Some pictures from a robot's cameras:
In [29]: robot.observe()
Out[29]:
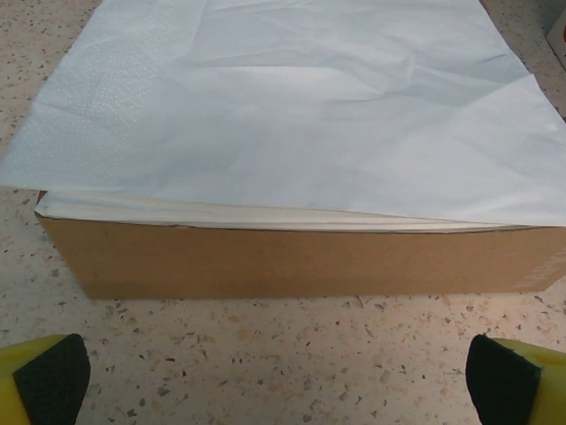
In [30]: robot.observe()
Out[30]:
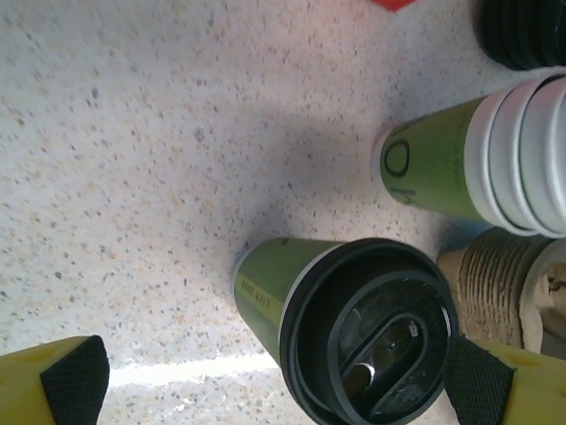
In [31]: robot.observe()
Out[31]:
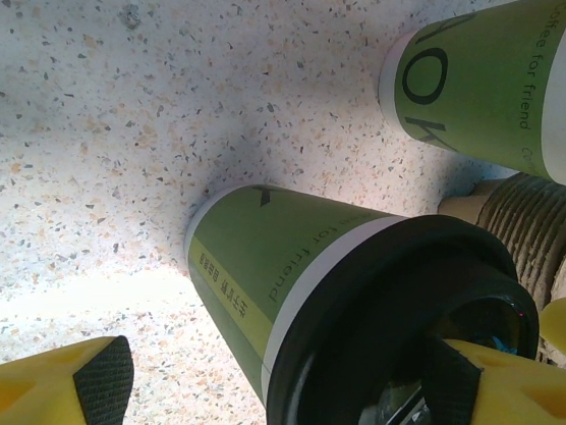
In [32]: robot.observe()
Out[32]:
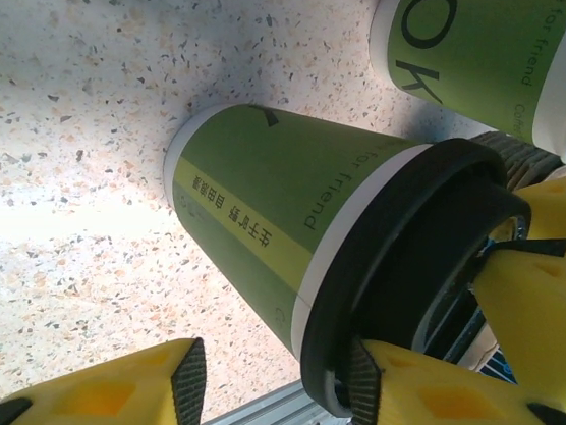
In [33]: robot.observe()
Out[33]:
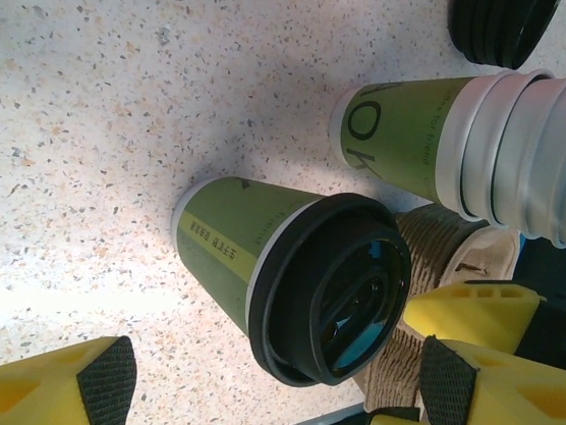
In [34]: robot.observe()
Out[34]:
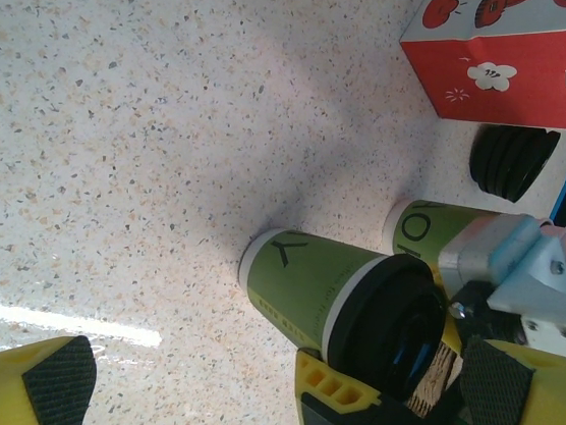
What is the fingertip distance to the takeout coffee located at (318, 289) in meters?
0.128 m.
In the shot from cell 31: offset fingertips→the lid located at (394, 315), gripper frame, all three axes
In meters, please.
0.026 m to the right; 0.011 m up; 0.002 m forward.
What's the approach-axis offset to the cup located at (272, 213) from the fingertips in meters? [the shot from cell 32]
0.028 m.
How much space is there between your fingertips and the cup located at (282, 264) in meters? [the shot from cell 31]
0.027 m.
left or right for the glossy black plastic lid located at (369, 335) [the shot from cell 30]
Right.
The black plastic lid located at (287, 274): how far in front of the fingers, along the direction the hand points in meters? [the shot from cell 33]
0.054 m.
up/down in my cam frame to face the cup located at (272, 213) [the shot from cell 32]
Up.
